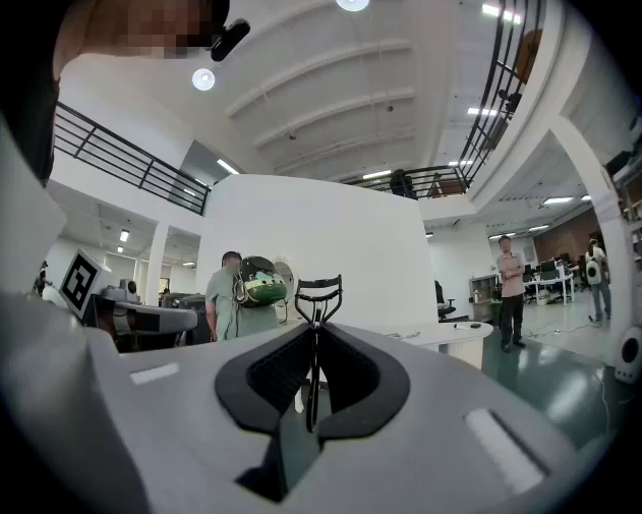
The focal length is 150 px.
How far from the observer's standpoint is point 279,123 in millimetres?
4051

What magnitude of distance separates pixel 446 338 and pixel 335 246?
1.349m

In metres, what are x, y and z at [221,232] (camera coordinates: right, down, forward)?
(-1.941, -0.469, 2.663)

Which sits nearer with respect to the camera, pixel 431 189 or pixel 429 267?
pixel 429 267

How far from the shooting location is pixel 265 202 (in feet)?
7.637

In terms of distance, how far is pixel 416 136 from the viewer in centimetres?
396.7

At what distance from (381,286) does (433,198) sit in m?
2.670

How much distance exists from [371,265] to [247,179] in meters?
2.786

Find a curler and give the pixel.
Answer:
(317, 302)

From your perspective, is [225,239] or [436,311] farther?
[225,239]

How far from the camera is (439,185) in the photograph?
114.33 inches

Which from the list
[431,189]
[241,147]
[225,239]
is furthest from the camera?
[241,147]

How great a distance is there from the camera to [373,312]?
1458mm

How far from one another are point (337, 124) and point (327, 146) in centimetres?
95.7

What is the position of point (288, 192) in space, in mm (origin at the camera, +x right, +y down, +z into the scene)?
(-489, -964, 2176)

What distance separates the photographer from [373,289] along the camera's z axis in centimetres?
150.6

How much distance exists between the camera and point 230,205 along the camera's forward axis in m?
2.719

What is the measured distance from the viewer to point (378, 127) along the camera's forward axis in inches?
159.97
